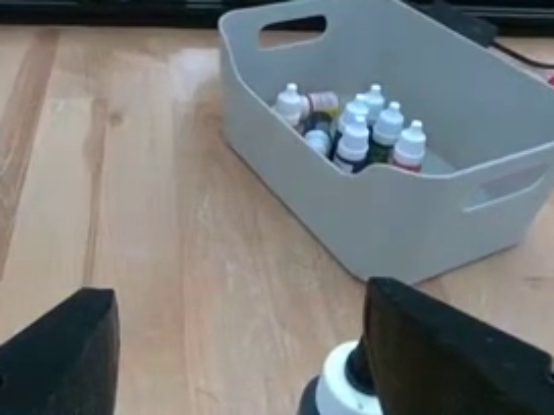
(1) When you look at this photo, can you tell me which of the two, the spot at pixel (392, 375) or the spot at pixel (135, 60), is positioned farther away from the camera that took it?
Solution: the spot at pixel (135, 60)
(2) What is the distance between the camera and the spot at pixel (449, 269)? Roughly is fine.
Solution: 38 centimetres
(3) Tell me how far into the scene the spot at pixel (426, 51) sits, measured from the camera. Roughly is fine.
Solution: 45 centimetres
